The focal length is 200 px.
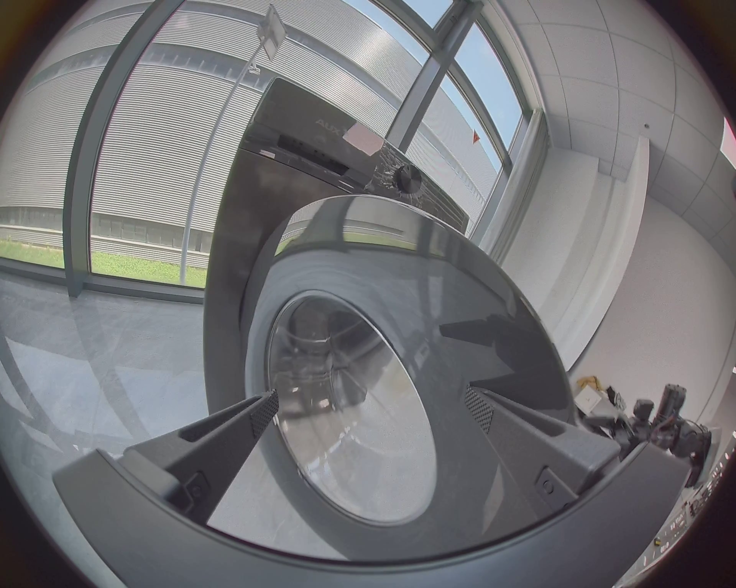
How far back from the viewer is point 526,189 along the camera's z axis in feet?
5.72

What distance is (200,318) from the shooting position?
780 mm

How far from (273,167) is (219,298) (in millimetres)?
232

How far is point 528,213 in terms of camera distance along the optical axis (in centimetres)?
195.4

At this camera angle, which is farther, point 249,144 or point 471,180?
point 471,180

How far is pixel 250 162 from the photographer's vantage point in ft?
0.73

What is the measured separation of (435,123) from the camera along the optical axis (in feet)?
3.43

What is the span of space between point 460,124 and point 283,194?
166.6 cm

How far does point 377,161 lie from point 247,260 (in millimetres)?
279

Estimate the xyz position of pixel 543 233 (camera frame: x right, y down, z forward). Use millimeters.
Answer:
(2122, -722, 1845)

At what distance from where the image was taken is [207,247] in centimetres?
82.0

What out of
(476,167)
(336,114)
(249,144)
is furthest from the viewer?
(476,167)

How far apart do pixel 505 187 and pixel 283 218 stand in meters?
2.37

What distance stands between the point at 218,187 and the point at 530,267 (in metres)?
2.95

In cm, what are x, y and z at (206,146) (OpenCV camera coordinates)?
(-70.4, -64.9, 59.1)

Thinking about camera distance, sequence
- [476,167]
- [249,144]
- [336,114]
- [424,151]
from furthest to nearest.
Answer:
1. [476,167]
2. [424,151]
3. [336,114]
4. [249,144]

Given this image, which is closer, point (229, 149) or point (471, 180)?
point (229, 149)

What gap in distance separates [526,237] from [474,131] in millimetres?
1466

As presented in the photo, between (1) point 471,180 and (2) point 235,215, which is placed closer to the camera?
(2) point 235,215

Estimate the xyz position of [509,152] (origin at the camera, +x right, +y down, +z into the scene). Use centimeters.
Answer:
(158.3, -157.1, 162.2)

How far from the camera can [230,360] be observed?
359 mm

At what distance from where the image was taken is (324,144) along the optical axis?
0.25m

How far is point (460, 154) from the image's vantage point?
131.5cm
